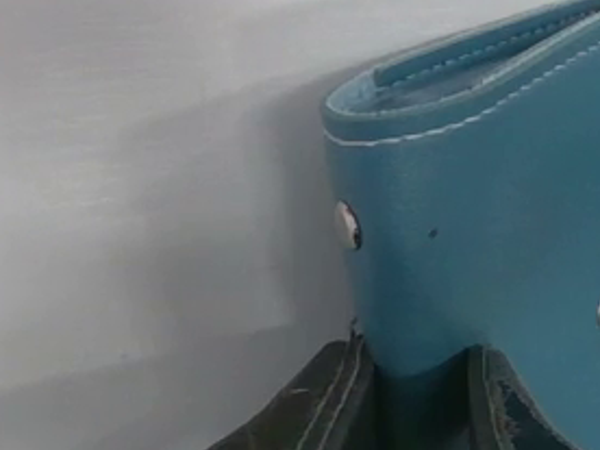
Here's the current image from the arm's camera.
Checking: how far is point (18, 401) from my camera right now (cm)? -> 14.5 centimeters
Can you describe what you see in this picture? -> A blue, leather-like pouch or wallet with pale stitching and a metal stud stands on a pale surface, with two dark gripper fingers at the bottom.
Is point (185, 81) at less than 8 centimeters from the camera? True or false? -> false
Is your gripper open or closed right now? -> Your gripper is open, with its two dark fingers apart.
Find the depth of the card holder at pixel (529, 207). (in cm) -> 13.6 centimeters
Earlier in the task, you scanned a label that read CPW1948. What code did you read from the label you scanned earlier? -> CPW1948
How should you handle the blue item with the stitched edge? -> Grip it gently but firmly so that you don't scratch or crease its leather-like surface.
